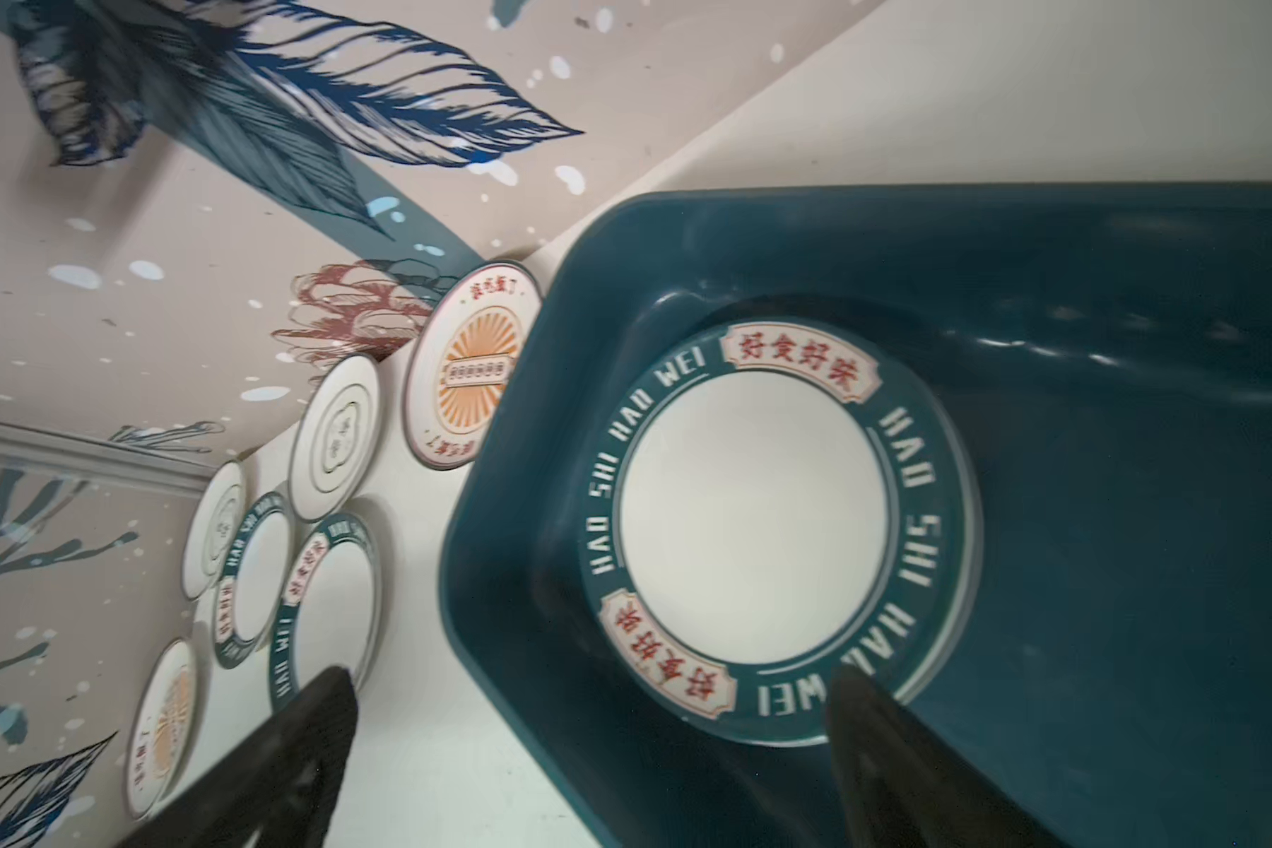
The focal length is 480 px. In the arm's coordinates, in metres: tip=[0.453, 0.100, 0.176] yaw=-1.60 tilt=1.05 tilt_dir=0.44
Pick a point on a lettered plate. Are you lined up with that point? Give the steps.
Lettered plate: pixel (779, 545)
Going straight down, the gripper lands at: (787, 665)
Offset right in the picture ≈ 0.004 m
Offset up in the picture ≈ 0.043 m
Picture right, in the arm's axes = (cos(yaw), sin(yaw)) = (cos(-1.60), sin(-1.60)) = (-0.029, -1.000)
Picture up, in the arm's axes = (-sin(yaw), cos(yaw)) = (1.000, -0.029)
Move = offset right × picture right + offset up × picture up = 0.004 × (-0.029, -1.000) + 0.043 × (1.000, -0.029) = (0.043, -0.005) m
Goal = tip + move = (0.453, 0.100) + (0.043, -0.005) = (0.496, 0.095) m
Distance to move = √(0.043² + (-0.005)²) = 0.043 m
Lined up (within 0.02 m)? 0.043 ≥ 0.02, so no
